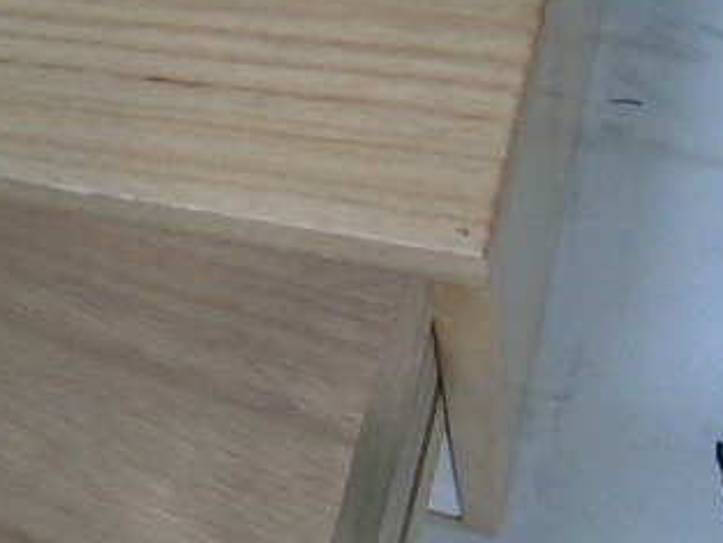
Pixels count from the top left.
Looking at the point at (601, 507) and the point at (285, 195), what sits nearer the lens is the point at (285, 195).
In this image, the depth of the point at (324, 211) is roughly 16.5 cm.
From the look of it, the point at (315, 114) is 17.6 cm from the camera.
The camera is separated from the point at (488, 77) by 17.5 cm.
The distance from the camera to the point at (185, 507) is 26.9 cm.
